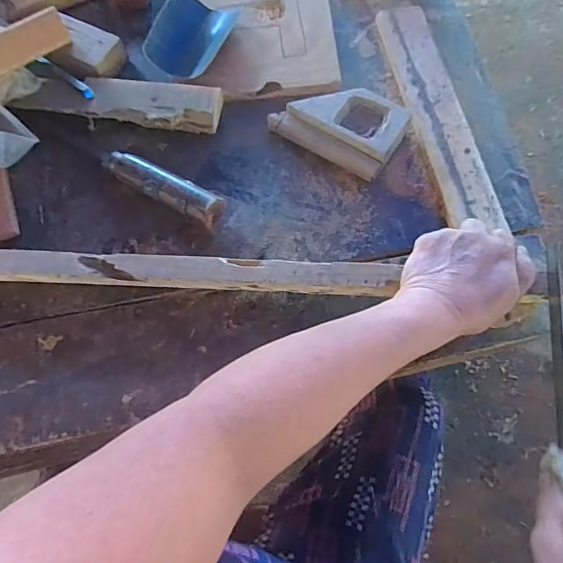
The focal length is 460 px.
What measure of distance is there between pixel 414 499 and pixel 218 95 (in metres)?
0.454

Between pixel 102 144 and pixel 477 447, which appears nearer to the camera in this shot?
pixel 102 144

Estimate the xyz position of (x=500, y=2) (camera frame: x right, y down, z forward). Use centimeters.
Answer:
(72.2, -92.0, 152.8)

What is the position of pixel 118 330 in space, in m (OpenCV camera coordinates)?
(-0.153, 0.046, 0.435)

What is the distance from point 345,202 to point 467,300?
0.544 ft

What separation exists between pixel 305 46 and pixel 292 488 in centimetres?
48.8

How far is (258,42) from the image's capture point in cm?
51.4

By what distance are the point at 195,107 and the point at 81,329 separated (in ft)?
0.812

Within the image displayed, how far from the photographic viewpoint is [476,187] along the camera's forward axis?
1.490 feet

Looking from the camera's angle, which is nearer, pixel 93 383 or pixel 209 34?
pixel 93 383

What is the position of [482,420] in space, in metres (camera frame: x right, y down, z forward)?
(0.462, 0.320, 1.064)

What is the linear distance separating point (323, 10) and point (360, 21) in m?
0.047

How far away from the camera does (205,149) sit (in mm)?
494

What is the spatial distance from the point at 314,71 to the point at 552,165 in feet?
3.521

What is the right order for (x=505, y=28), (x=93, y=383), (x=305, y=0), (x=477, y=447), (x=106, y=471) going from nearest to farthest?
1. (x=106, y=471)
2. (x=93, y=383)
3. (x=305, y=0)
4. (x=477, y=447)
5. (x=505, y=28)

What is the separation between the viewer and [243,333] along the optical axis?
1.419ft

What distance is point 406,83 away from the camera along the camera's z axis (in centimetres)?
49.3

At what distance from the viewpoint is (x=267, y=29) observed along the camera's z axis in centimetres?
52.1

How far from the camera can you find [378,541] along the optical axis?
17.13 inches

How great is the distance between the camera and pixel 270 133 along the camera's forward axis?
19.37 inches

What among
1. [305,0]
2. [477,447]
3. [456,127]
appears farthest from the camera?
[477,447]

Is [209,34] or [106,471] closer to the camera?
[106,471]

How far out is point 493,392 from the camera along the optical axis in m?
1.085
